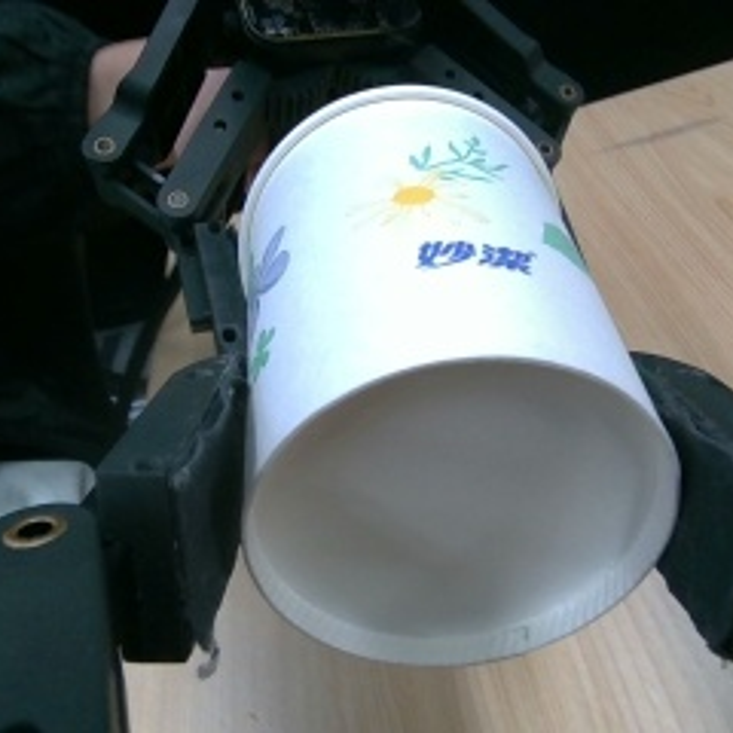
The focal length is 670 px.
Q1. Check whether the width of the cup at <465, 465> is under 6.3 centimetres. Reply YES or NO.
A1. YES.

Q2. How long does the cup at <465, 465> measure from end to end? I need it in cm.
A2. 8.8

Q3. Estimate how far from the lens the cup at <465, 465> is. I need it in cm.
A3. 7.5

